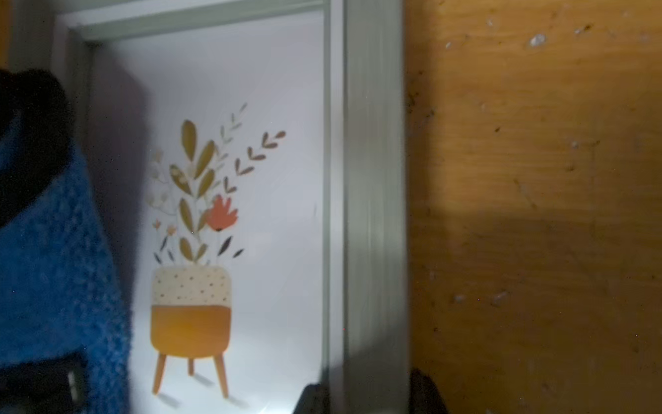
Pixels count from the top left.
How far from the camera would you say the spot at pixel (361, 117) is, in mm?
Around 96 millimetres.
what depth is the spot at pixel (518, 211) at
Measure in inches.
It's roughly 3.7 inches from the lens.
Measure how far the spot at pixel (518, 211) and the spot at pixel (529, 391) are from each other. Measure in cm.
It's about 4.6 centimetres.
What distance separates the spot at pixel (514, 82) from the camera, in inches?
Estimated at 3.9 inches.
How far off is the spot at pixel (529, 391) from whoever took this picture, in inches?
Around 3.4 inches.
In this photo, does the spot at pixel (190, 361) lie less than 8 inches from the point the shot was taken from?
yep
